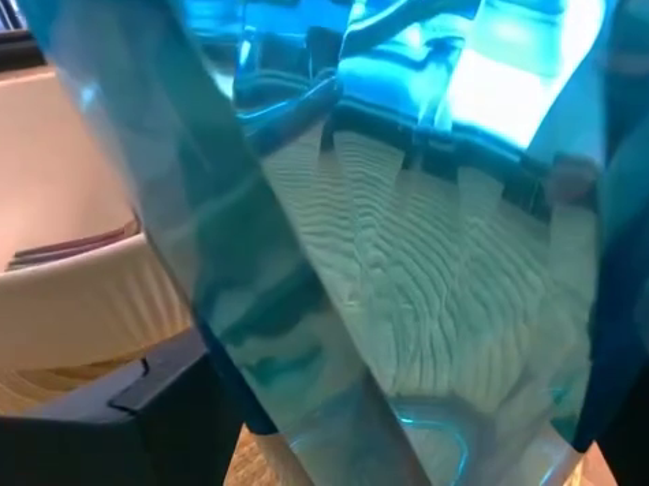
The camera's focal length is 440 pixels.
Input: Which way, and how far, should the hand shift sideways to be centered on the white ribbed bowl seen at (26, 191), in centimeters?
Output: 16.6 centimeters to the left
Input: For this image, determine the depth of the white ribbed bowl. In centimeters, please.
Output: 19.6 centimeters
